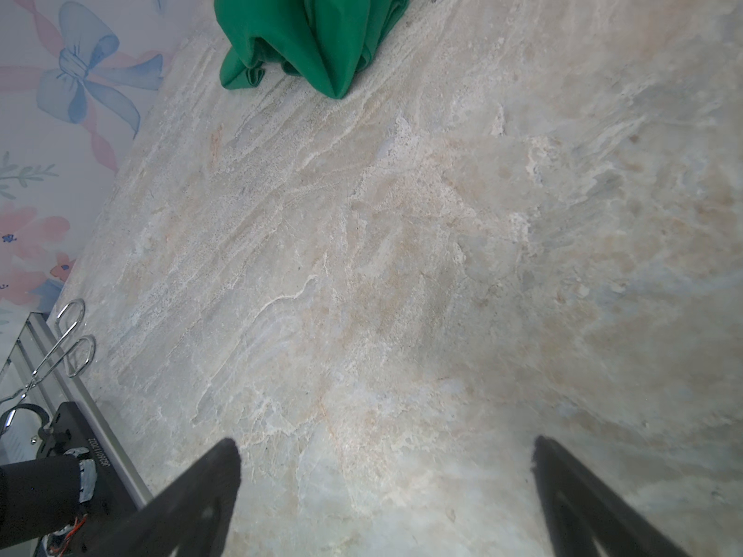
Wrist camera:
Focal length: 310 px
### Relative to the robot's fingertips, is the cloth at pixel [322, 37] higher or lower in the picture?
higher

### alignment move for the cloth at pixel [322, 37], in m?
left: 0.057 m, then up: 0.139 m

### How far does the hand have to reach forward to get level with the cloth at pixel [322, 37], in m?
0.276 m

